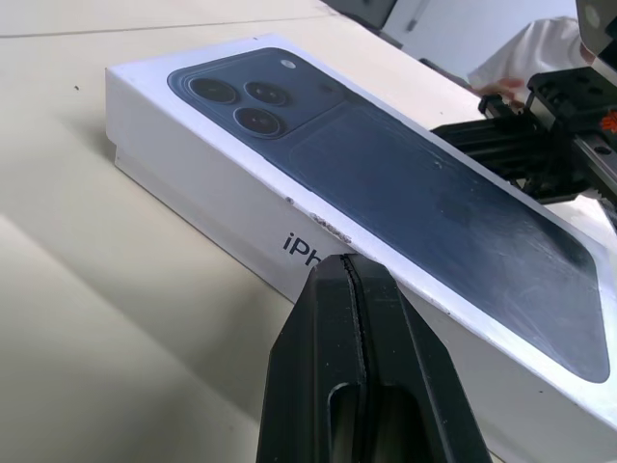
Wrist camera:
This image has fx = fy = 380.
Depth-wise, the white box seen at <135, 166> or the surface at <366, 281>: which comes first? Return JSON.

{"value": "surface at <366, 281>"}

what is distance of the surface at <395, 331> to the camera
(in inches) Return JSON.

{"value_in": 2.6}

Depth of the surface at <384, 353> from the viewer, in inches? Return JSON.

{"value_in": 2.4}

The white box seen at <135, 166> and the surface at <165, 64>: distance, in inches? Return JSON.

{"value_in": 1.4}

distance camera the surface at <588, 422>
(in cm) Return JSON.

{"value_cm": 9.1}

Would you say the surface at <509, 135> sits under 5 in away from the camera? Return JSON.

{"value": false}

